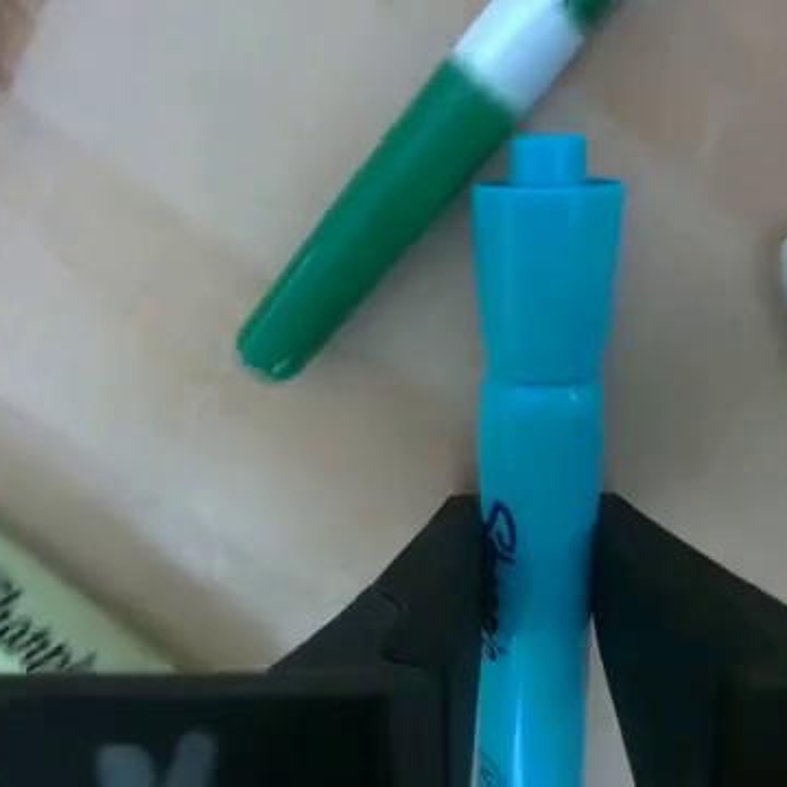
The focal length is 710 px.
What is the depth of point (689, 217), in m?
0.092
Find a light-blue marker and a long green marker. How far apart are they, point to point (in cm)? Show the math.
Light-blue marker: pixel (547, 217), depth: about 7.9 cm
Long green marker: pixel (519, 44), depth: about 8.2 cm
Gap across the image: about 2.1 cm
Depth gap = 8.2 - 7.9 = 0.3 cm
Straight-line distance = sqrt(gap across the image^2 + depth gap^2) = sqrt(2.1^2 + 0.3^2) = 2.1 cm
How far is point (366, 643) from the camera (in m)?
0.063
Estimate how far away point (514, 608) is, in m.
0.095
